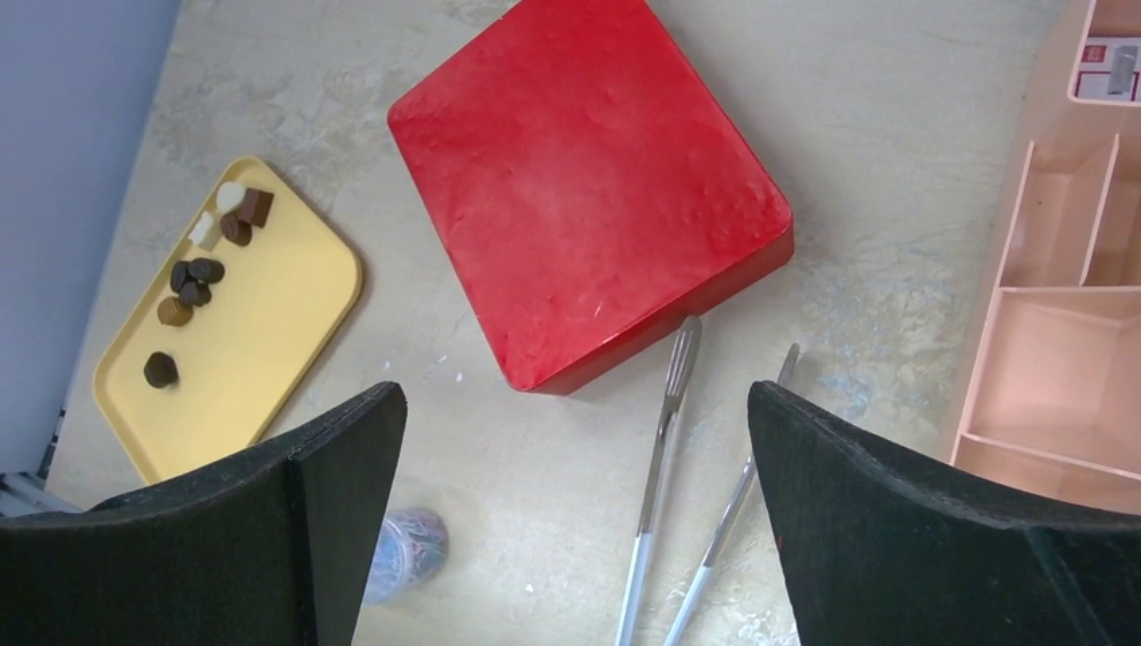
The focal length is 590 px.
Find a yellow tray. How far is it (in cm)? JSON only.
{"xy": [250, 339], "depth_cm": 54.3}
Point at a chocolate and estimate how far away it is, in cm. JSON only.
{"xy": [160, 370], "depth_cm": 55.9}
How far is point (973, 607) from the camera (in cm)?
6.5
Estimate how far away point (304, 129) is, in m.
0.560
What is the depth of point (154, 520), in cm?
6.3
